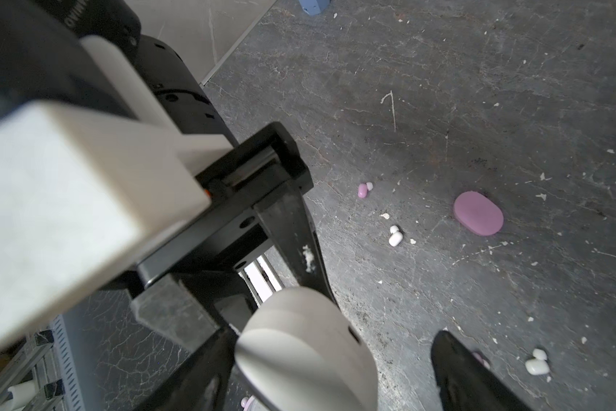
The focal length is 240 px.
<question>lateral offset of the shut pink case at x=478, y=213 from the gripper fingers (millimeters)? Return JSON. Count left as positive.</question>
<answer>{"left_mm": -186}</answer>
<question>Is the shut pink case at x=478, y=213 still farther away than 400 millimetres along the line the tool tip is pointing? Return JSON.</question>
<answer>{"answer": false}</answer>
